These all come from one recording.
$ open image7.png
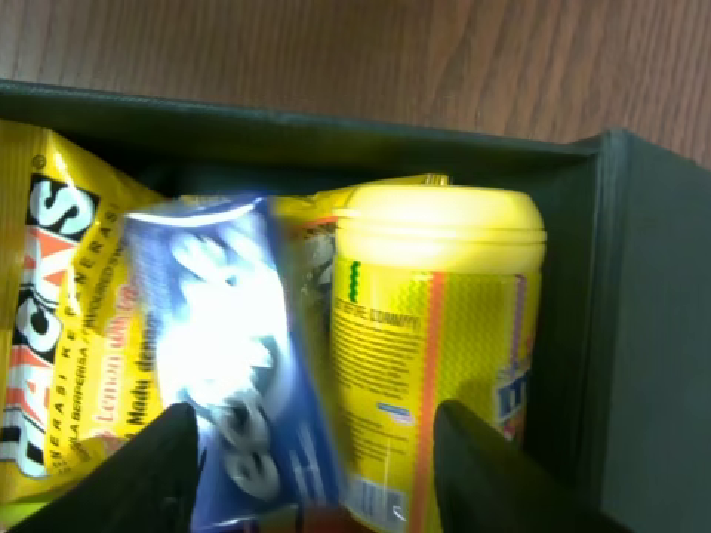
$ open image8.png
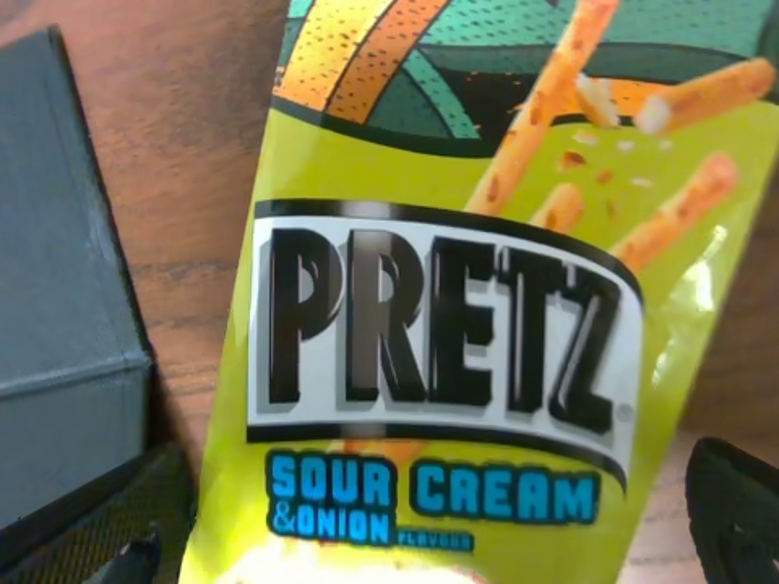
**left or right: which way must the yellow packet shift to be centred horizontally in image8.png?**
left

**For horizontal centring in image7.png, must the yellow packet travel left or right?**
right

